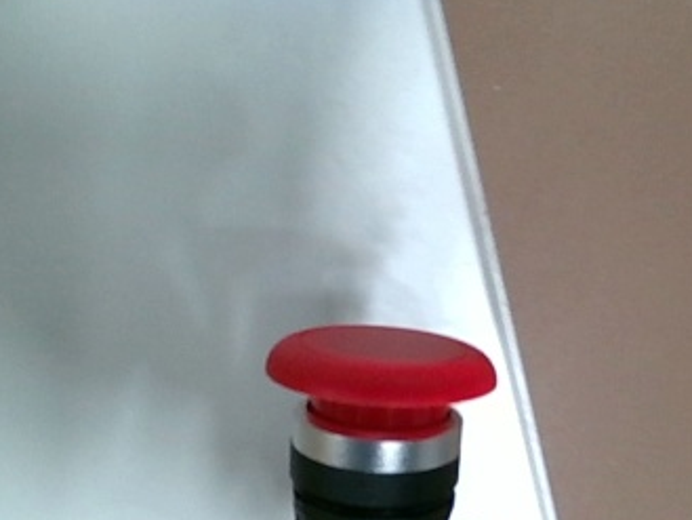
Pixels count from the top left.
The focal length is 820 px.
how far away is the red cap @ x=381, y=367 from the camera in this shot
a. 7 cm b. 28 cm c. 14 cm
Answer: c.
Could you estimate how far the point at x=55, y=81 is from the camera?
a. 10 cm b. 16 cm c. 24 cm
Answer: c.
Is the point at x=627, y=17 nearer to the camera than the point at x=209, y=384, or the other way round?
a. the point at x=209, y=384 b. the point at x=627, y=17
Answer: a.
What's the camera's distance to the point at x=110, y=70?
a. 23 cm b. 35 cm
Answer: a.
